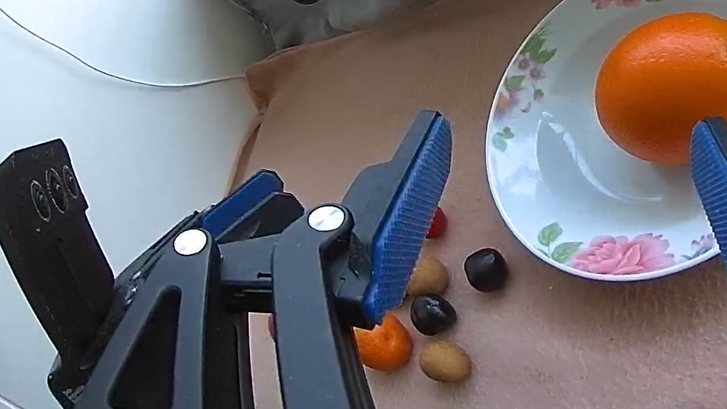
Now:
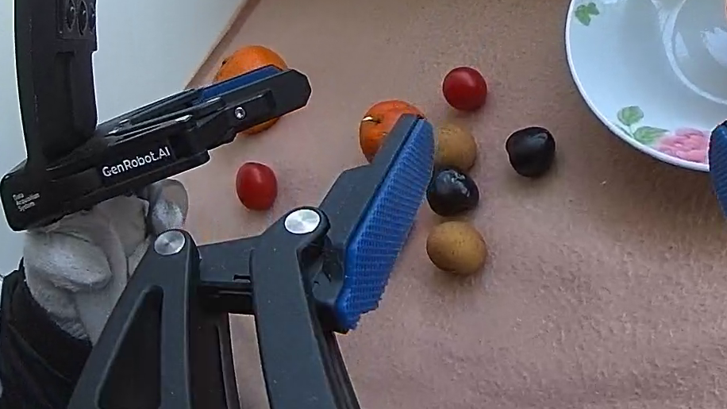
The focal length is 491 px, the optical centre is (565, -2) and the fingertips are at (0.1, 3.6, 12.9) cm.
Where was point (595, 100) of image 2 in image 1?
[517, 225]
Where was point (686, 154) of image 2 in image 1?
[597, 266]
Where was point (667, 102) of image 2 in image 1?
[583, 213]
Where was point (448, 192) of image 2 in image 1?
[427, 317]
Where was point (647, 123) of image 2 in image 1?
[565, 239]
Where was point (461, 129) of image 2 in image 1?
[429, 260]
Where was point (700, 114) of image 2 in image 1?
[616, 218]
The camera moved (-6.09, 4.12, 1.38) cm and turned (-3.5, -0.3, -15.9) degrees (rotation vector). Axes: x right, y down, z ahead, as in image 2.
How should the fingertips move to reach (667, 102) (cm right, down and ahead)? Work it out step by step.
Same point in image 1: (583, 213)
Lens distortion: large, but it has little effect on this depth
With the camera's turn undone = (583, 213) rotated by (3.5, 0.3, 15.9) degrees = (531, 176)
Parallax in x = 531 - 667 = -136 px
Pixels from centre = 531 - 565 = -34 px
Depth = (focal length * move right - pixels from centre * move ahead) / parallax = (491 * (-6.09) - (-34) * 1.38) / (-136) = (-2990.19 - (-46.92)) / (-136) = -2943.27 / (-136) = 21.6 cm
Right of the camera ~ 4.6 cm
Down from the camera ~ 4.7 cm
From the fingertips = (right, down, depth) - fingertips = (4.6, 4.7, 21.6) - (0.1, 3.6, 12.9) = (4.5, 1.1, 8.7) cm
Is that point where the fingertips would close? no
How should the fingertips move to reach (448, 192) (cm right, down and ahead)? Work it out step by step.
Same point in image 1: (427, 317)
Lens distortion: too large to triangulate
Estimated depth ~ 21.0 cm
Right of the camera ~ -5.4 cm
Down from the camera ~ 9.0 cm
From the fingertips = (right, down, depth) - fingertips = (-5.4, 9.0, 21.0) - (0.1, 3.6, 12.9) = (-5.5, 5.4, 8.1) cm
Is that point where the fingertips would close? no
